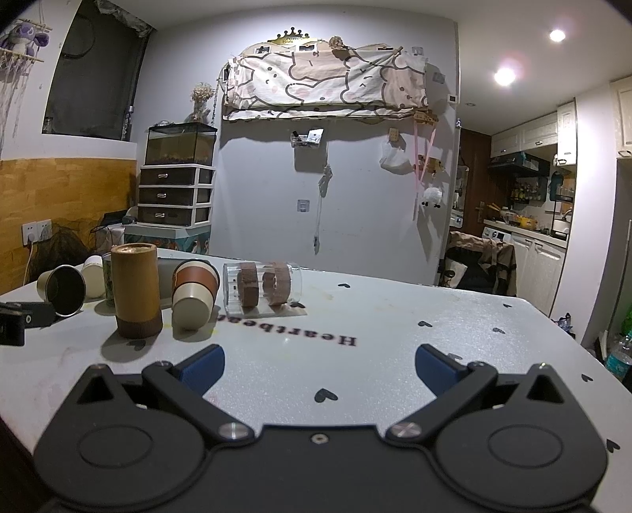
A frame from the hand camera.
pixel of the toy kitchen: Not in frame
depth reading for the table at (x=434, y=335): 0.47 m
